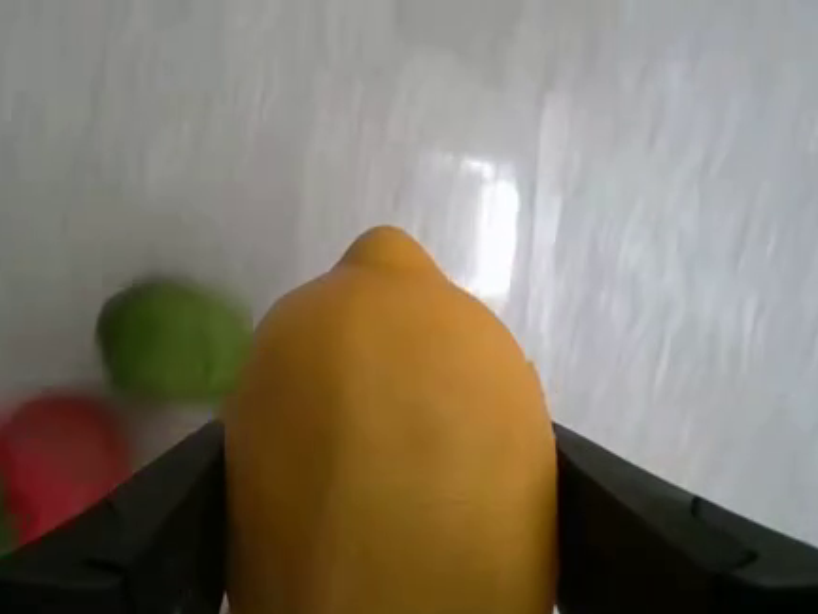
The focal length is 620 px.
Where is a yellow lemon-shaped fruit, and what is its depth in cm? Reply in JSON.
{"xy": [391, 461], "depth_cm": 7.3}
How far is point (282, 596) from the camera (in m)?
0.077
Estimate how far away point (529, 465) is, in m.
0.079
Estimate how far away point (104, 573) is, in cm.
5.9
